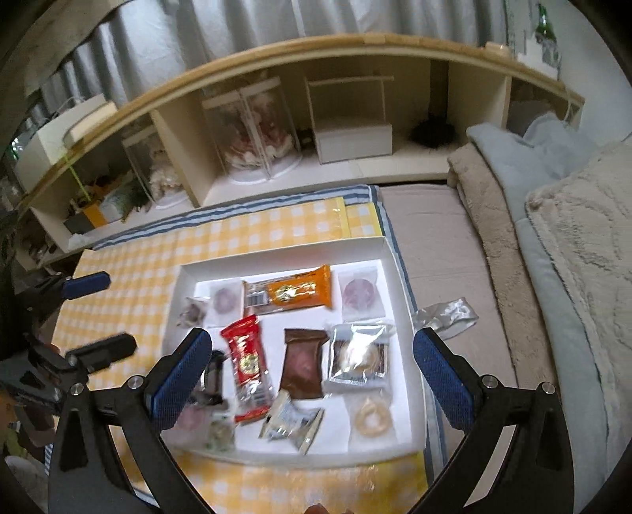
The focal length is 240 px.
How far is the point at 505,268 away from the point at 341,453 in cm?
32.4

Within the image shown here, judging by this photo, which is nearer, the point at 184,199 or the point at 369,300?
the point at 369,300

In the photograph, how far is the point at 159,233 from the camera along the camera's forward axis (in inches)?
17.80

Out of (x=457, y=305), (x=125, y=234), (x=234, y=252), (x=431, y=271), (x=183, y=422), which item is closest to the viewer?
(x=183, y=422)

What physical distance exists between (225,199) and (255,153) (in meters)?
0.116

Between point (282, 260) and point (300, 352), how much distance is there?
5.13 inches

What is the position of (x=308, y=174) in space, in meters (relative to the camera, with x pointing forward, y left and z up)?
(0.491, 0.005, 0.176)

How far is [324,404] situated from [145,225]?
55.0cm

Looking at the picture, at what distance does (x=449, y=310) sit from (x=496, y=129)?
356 millimetres

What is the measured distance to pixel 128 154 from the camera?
421 millimetres

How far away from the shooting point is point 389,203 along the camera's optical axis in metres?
0.433

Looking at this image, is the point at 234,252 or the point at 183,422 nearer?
the point at 183,422

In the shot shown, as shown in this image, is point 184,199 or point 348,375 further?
point 184,199

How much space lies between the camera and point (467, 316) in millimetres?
277

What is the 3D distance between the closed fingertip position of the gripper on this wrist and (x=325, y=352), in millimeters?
169

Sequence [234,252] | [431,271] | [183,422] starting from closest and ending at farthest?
[183,422] → [431,271] → [234,252]

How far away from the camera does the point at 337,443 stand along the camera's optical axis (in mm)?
213

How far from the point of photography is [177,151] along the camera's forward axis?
0.395 metres

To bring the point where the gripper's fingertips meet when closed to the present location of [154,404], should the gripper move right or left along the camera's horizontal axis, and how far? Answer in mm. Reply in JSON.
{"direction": "left", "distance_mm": 52}

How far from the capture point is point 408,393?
229mm

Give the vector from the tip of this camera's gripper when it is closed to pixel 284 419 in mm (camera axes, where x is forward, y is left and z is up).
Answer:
(85, 28, -131)

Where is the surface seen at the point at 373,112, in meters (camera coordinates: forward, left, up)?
(0.471, -0.142, 0.334)

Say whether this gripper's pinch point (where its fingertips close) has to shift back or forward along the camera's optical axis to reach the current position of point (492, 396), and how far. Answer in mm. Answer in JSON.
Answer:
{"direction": "back", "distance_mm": 76}

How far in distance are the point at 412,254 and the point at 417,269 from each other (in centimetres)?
2.9

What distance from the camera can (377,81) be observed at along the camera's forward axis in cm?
40.3

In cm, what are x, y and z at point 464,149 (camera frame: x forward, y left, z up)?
(36.2, -29.2, 20.8)

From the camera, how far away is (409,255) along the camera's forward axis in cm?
36.4
